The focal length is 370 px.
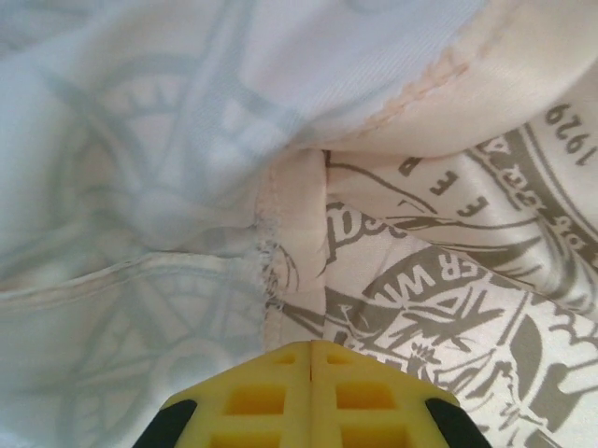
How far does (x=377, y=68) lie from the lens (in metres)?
0.06

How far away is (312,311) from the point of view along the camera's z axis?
0.346ft

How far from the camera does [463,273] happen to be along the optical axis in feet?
0.34

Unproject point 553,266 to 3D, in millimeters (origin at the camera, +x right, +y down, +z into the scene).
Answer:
(73, 12, 106)

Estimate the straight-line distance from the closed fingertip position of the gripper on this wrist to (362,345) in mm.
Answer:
22

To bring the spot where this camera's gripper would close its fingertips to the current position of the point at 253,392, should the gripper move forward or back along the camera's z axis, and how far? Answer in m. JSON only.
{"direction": "back", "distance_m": 0.022}

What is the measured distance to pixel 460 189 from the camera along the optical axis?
0.10 meters

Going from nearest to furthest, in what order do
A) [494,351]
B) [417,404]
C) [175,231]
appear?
[417,404] < [175,231] < [494,351]

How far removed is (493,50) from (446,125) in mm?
14

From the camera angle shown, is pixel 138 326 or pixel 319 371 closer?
pixel 319 371

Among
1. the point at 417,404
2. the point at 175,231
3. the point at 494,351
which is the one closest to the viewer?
the point at 417,404

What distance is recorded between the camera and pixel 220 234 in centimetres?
9.8

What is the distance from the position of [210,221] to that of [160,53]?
3.7cm

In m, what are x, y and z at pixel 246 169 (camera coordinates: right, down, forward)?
(-0.011, -0.011, 0.071)

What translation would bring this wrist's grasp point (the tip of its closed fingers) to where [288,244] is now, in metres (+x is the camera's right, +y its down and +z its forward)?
(-0.005, -0.030, 0.007)

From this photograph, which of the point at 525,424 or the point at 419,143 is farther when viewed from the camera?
the point at 525,424

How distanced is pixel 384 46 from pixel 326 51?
10 mm

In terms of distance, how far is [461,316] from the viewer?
10.8cm

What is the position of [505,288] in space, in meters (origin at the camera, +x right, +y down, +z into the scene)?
(0.059, 0.019, 0.107)

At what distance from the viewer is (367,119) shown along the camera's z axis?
0.07 metres

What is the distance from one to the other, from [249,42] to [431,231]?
6.7 cm

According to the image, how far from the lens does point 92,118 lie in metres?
0.07

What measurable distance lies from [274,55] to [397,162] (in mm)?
44

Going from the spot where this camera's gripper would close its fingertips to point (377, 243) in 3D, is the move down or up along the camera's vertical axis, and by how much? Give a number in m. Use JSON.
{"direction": "up", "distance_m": 0.030}

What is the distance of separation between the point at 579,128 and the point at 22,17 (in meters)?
0.14

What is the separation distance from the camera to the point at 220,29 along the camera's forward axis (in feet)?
0.22

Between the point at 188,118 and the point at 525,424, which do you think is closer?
the point at 188,118
